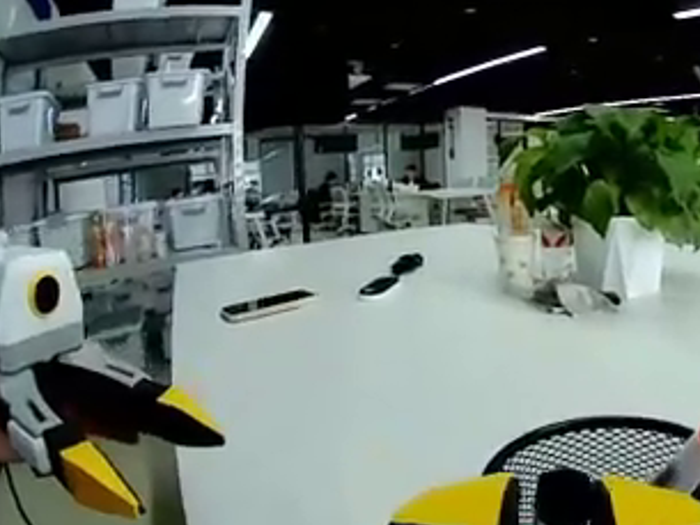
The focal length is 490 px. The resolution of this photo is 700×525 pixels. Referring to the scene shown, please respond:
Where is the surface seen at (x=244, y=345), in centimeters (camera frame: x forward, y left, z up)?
(66.5, 15.4, -11.1)

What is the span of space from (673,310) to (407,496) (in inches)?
19.36

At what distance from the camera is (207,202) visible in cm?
232.6

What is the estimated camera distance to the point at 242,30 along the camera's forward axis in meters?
2.037

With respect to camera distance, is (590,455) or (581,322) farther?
(581,322)

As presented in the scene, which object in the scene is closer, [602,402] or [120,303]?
[602,402]

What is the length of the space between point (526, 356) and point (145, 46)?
2807mm

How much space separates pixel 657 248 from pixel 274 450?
23.89 inches

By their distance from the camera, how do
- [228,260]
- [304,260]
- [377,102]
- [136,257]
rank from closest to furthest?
[304,260] → [228,260] → [136,257] → [377,102]

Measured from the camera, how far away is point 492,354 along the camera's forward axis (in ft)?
1.685

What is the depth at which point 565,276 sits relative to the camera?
73.9 cm

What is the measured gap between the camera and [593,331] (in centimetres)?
53.5

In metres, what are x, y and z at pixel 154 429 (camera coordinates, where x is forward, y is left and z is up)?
(0.265, 0.126, -0.095)

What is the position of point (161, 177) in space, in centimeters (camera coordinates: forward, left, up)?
(509.4, 218.0, 89.2)

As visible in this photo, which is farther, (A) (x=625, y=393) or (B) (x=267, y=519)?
(A) (x=625, y=393)

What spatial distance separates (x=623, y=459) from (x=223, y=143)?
2.560 m

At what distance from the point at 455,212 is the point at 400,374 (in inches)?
219.26

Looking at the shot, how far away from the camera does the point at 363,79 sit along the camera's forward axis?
562.5 cm

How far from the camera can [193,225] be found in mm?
2309

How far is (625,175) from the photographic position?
555 millimetres

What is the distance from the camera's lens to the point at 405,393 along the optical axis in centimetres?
44.8

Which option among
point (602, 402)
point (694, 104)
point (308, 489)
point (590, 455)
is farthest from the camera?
point (694, 104)

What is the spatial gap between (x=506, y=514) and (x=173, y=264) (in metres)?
2.182
